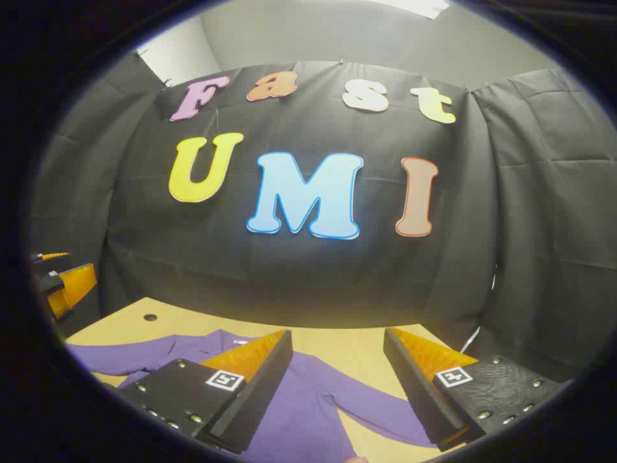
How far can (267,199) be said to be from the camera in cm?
49.9

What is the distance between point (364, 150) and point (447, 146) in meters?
0.284

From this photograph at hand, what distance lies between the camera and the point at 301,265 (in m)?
0.526

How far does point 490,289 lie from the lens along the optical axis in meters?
0.468

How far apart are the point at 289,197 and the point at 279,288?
0.890 feet

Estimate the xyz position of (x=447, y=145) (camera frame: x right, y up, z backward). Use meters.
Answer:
(0.419, 0.316, -0.482)

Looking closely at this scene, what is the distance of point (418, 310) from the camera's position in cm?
53.2

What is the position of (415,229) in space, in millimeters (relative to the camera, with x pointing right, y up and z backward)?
(296, 9, -516)

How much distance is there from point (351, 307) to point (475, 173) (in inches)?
23.97

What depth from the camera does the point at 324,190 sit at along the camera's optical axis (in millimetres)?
501

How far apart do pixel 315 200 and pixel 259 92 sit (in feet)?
1.381

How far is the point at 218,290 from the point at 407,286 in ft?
1.820

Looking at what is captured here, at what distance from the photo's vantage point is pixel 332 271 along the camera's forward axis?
52.8 cm

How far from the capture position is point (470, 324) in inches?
19.57

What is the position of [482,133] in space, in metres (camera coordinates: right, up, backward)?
(0.571, 0.395, -0.430)

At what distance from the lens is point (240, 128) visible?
49.4 cm

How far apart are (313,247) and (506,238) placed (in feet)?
1.975

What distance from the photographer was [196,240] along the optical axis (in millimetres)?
525
